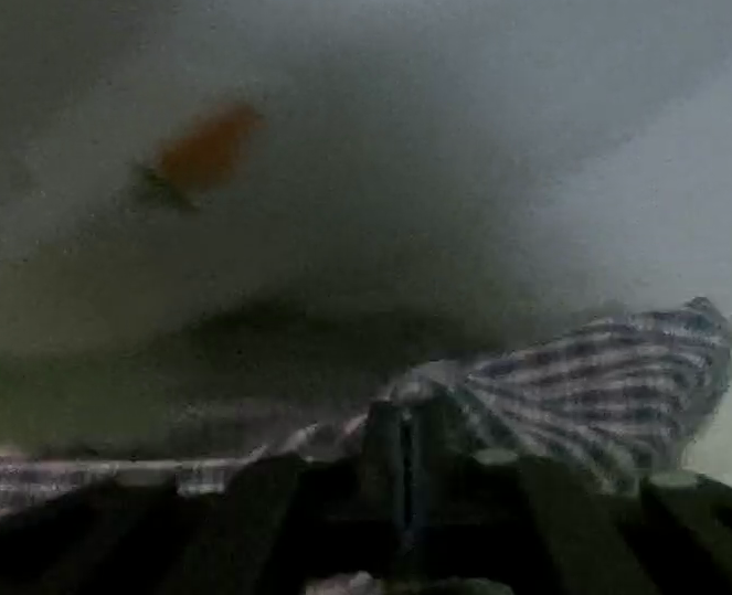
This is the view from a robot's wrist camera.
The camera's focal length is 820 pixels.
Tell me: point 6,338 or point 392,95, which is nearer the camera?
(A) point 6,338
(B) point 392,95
B
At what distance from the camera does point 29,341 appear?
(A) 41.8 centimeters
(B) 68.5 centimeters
A
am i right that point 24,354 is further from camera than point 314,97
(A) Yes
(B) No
A
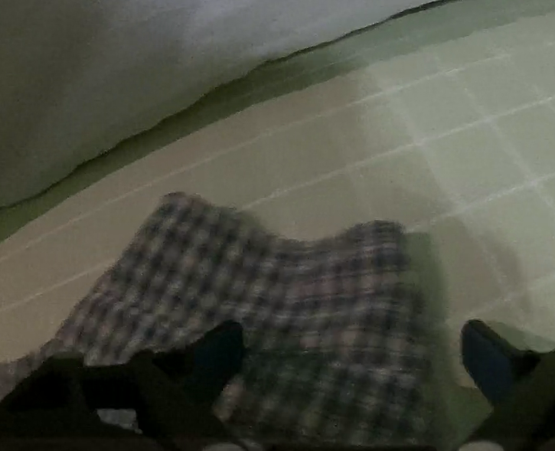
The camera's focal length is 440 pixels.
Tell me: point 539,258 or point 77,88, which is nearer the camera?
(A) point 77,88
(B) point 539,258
B
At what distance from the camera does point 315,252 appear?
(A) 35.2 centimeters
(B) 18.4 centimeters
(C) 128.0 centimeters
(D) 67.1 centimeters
B
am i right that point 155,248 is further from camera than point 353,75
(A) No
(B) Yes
A
